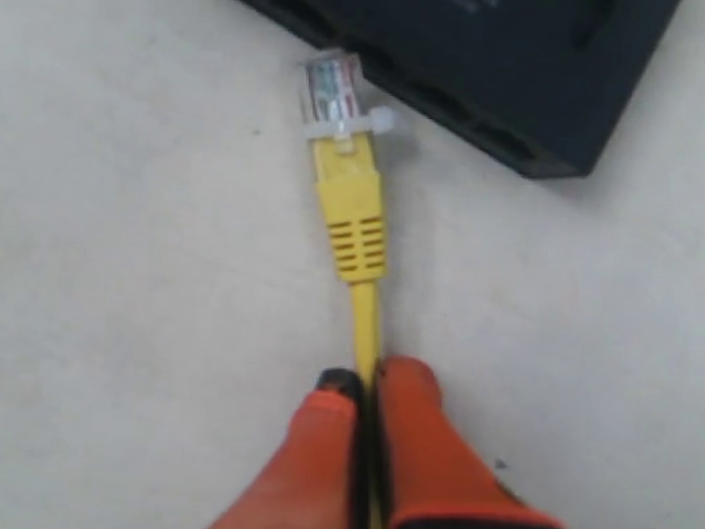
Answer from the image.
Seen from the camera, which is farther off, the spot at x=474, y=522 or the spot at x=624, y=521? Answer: spot at x=624, y=521
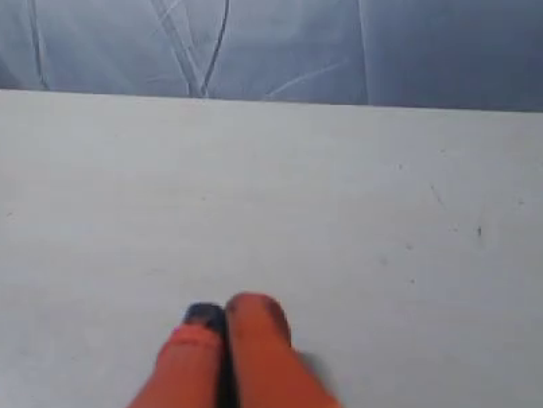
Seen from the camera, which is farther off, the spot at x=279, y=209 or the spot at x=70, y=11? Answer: spot at x=70, y=11
